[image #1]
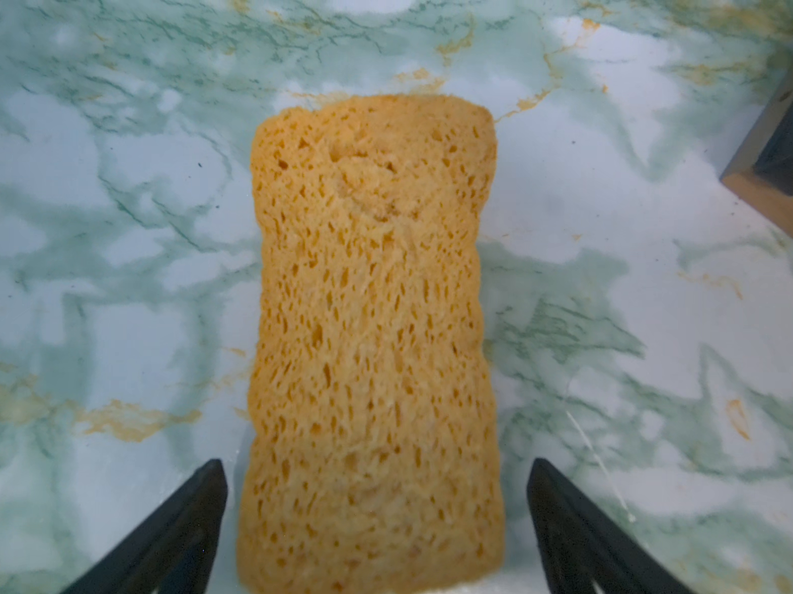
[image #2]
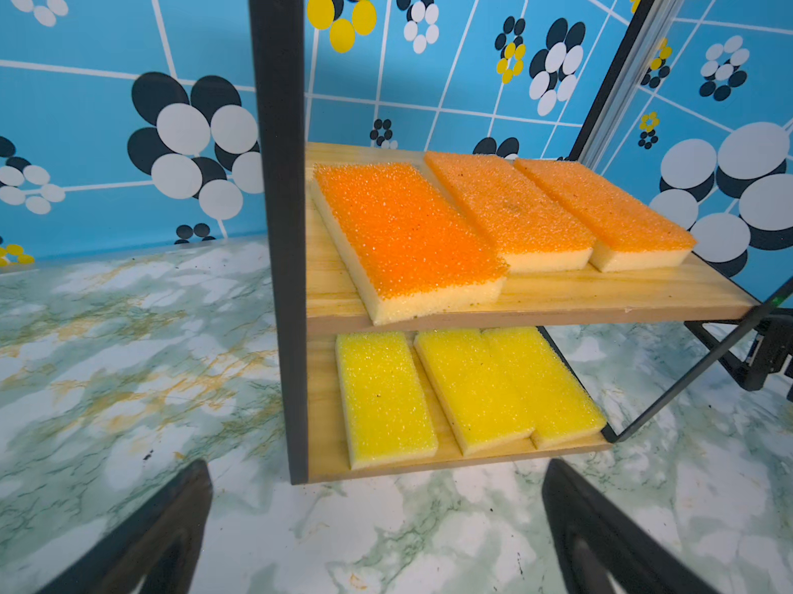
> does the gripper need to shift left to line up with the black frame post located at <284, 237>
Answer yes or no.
Yes
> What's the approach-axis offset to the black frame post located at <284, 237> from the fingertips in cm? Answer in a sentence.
The fingertips would draw level with the black frame post located at <284, 237> after a forward move of 5.1 centimeters.
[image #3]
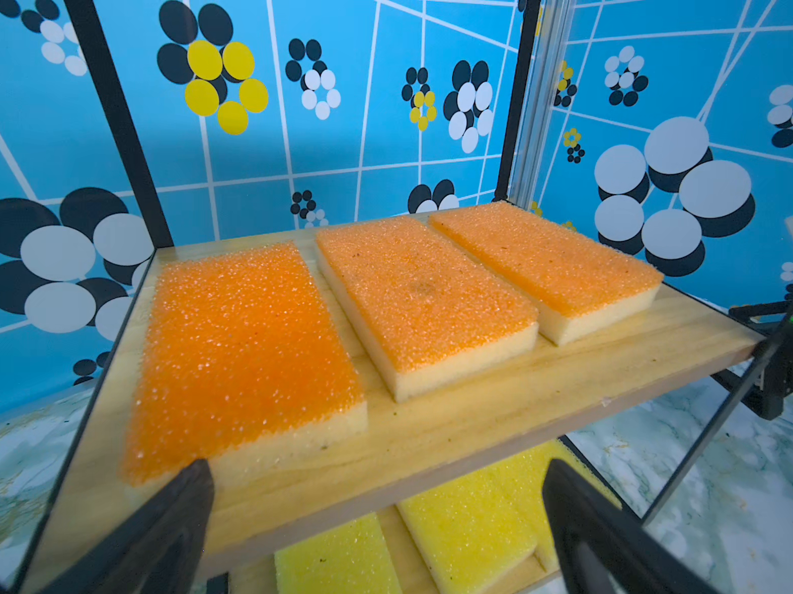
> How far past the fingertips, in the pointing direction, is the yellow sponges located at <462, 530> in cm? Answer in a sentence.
For the fingertips to be even with the yellow sponges located at <462, 530>, the arm must advance 7.0 centimeters.
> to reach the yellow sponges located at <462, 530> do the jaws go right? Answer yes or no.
Yes
